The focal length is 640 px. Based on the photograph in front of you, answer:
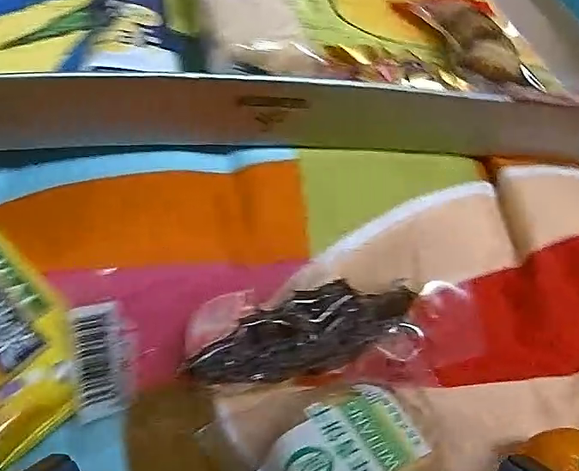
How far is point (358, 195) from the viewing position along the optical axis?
0.237 m

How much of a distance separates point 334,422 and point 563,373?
105mm

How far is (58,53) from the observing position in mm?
250

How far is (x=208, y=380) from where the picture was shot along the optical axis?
0.614 ft

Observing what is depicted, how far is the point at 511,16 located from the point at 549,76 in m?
0.060

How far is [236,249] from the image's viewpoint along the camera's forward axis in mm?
217

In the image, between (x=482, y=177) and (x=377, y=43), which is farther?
(x=377, y=43)

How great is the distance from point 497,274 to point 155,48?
158 mm

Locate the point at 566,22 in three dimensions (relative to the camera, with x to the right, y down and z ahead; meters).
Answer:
(0.153, -0.122, 0.322)

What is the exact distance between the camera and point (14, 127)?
0.656 ft

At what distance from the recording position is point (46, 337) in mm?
166

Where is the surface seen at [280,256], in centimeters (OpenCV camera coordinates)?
(-0.3, 0.7, 21.9)

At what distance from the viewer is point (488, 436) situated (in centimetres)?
20.3

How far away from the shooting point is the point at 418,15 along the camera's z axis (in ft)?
1.096

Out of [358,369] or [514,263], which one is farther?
[514,263]

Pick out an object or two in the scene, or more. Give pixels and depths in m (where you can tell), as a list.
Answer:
- small orange [569,461]
- dark snack bag [308,329]: 0.198 m
- wrapped biscuit [351,470]: 0.162 m
- grey tray [196,116]: 0.214 m

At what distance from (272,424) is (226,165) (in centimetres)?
9.6

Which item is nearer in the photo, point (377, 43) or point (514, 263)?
point (514, 263)
